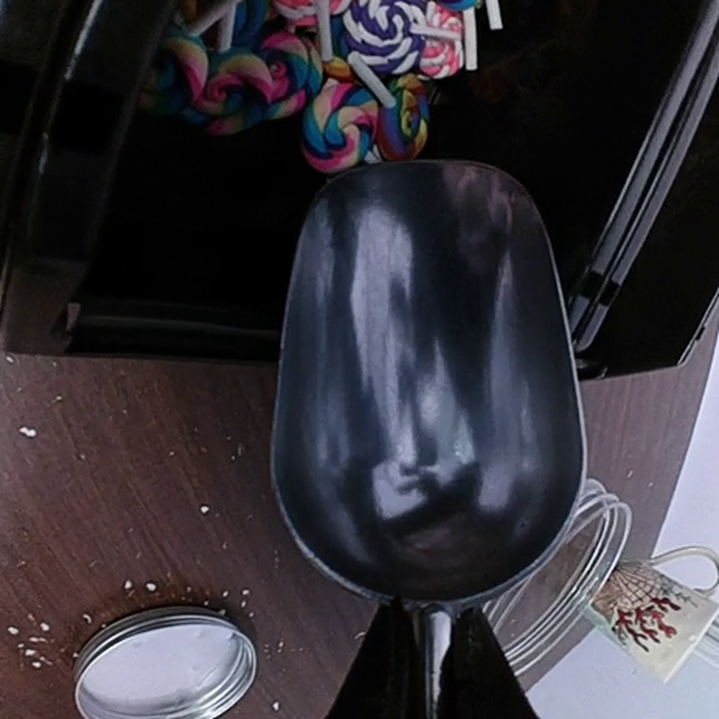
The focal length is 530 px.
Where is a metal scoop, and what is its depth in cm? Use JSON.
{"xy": [423, 378], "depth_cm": 10.2}
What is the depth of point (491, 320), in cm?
10.5
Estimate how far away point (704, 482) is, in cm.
59.5
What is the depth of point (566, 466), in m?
0.09
